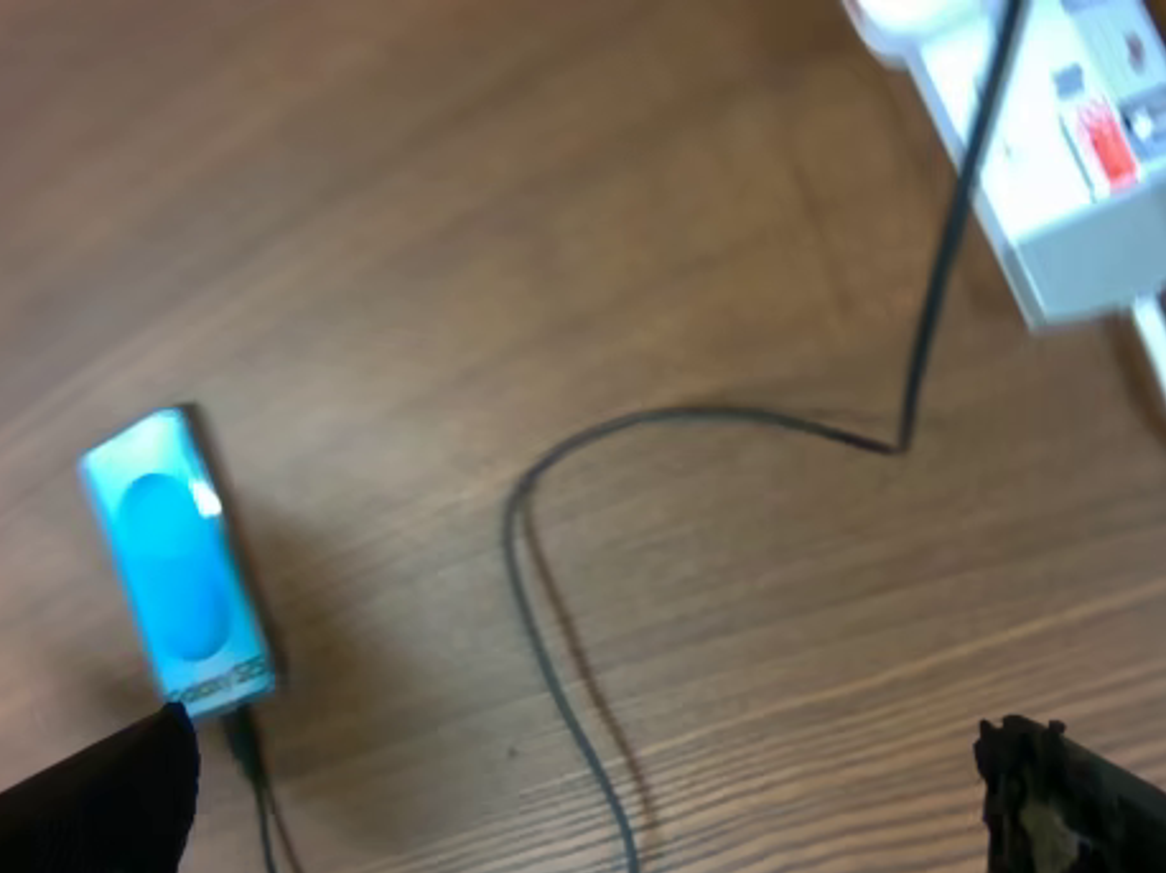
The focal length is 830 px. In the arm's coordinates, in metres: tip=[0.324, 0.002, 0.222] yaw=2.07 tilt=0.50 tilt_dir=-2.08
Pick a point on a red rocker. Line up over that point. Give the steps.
Red rocker: pixel (1111, 156)
Where the gripper would land: (763, 539)
Gap right in the picture ~ 0.111 m
Gap up in the picture ~ 0.130 m
Picture right, in the arm's axes = (cos(yaw), sin(yaw)) = (cos(2.07), sin(2.07)) = (-0.479, 0.878)
Picture up, in the arm's axes = (-sin(yaw), cos(yaw)) = (-0.878, -0.479)
Move = gap right * picture right + gap up * picture up = 0.111 * (-0.479, 0.878) + 0.130 * (-0.878, -0.479) = (-0.167, 0.035) m
New position = tip + move = (0.324, 0.002) + (-0.167, 0.035) = (0.157, 0.037) m
Length of the move = sqrt((-0.167)**2 + 0.035**2) = 0.171 m
Already lined up (within 0.02 m)? 0.171 >= 0.02, so no
